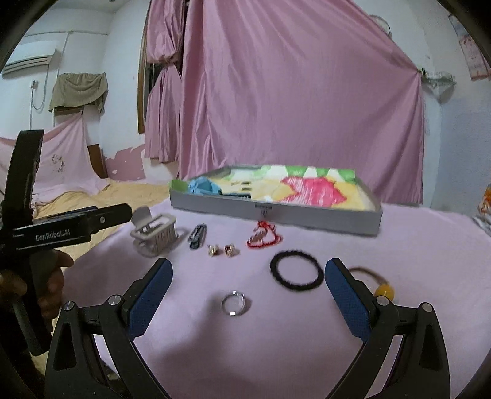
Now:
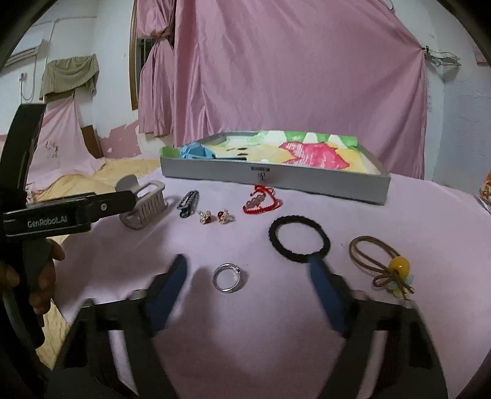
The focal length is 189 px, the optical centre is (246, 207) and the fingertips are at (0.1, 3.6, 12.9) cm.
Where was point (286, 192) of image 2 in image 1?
[287, 228]
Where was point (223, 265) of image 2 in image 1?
[230, 292]
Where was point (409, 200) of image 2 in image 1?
[402, 230]
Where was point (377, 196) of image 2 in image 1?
[370, 229]
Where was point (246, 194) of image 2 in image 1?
[250, 229]
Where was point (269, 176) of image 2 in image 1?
[271, 213]
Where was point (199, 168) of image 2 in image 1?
[206, 203]
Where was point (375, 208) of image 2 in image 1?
[368, 240]
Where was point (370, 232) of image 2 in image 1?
[362, 263]
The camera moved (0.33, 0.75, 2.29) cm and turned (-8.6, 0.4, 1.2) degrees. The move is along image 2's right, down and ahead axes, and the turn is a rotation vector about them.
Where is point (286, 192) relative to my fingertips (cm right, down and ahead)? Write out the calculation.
In image 1: (287, 228)
Lens distortion: small
With the camera's turn undone = (287, 228) rotated by (8.6, -0.4, -1.2) degrees = (286, 199)
Disparity in y = 199 - 192 = 7 px, too small to triangulate
Depth ≈ 22.6 cm
Right of the camera = (x - centre x) * depth / focal length = (286 - 246) * 22.6 / 189 = 4.8 cm
Down from the camera = (y - centre y) * depth / focal length = (192 - 207) * 22.6 / 189 = -1.8 cm
Offset = (right, down, depth) - fingertips = (4.8, -1.8, 22.6) - (0.1, 3.6, 12.9) = (4.7, -5.4, 9.7) cm
Between the fingers? no
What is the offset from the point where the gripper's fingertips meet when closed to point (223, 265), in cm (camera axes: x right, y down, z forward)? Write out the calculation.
In image 1: (230, 292)
Lens distortion: small
With the camera's turn undone = (230, 292) rotated by (8.6, -0.4, -1.2) degrees = (231, 260)
Disparity in x = 231 - 223 = 8 px, too small to triangulate
Depth ≈ 13.3 cm
Right of the camera = (x - centre x) * depth / focal length = (223 - 246) * 13.3 / 189 = -1.6 cm
Down from the camera = (y - centre y) * depth / focal length = (265 - 207) * 13.3 / 189 = 4.1 cm
Offset = (right, down, depth) - fingertips = (-1.6, 4.1, 13.3) - (0.1, 3.6, 12.9) = (-1.7, 0.5, 0.4) cm
Between the fingers? yes
